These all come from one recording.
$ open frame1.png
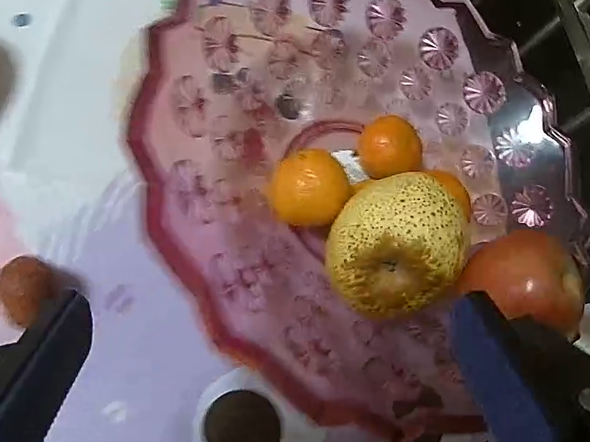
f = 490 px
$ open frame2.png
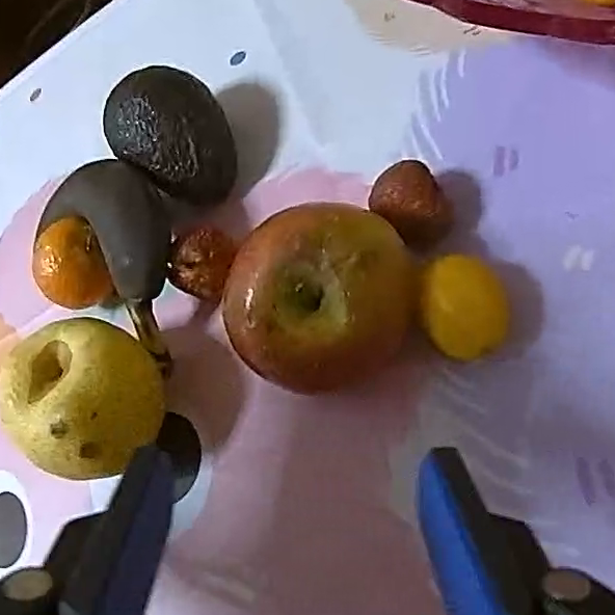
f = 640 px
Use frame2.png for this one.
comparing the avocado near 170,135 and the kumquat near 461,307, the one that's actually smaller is the kumquat.
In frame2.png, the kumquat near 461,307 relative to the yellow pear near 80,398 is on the right.
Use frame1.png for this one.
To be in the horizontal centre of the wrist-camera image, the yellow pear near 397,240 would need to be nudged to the left.
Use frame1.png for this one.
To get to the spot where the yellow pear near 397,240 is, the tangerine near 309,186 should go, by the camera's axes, 0.035 m right, 0.022 m down and 0.035 m back.
